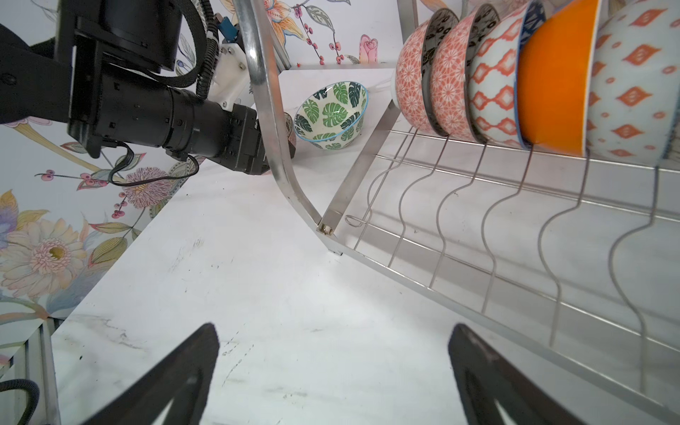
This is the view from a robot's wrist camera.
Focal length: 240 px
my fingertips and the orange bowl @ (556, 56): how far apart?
The distance separating the orange bowl @ (556, 56) from the fingertips is 22.9 cm.
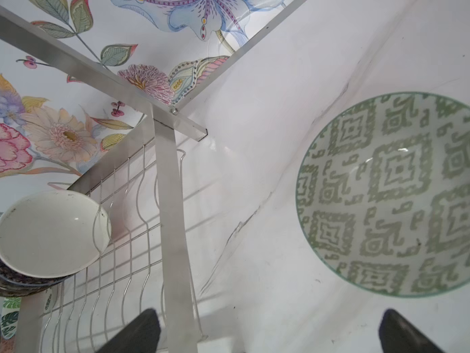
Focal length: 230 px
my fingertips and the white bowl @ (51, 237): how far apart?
The distance separating the white bowl @ (51, 237) from the fingertips is 36.3 cm.
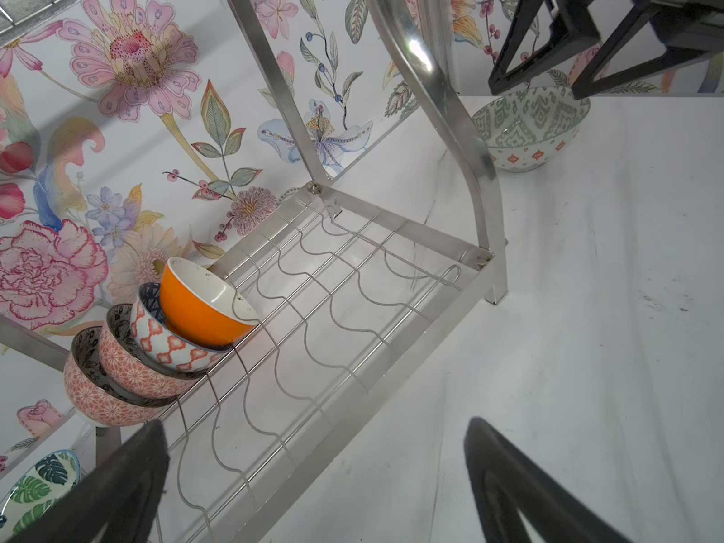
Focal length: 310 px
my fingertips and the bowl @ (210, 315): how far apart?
The distance separating the bowl @ (210, 315) from the fingertips is 21.6 cm.
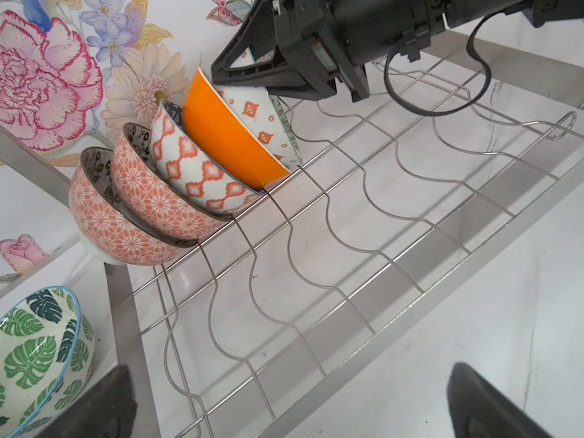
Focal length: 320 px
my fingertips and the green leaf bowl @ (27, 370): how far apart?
The distance separating the green leaf bowl @ (27, 370) from the fingertips is 35.0 cm.
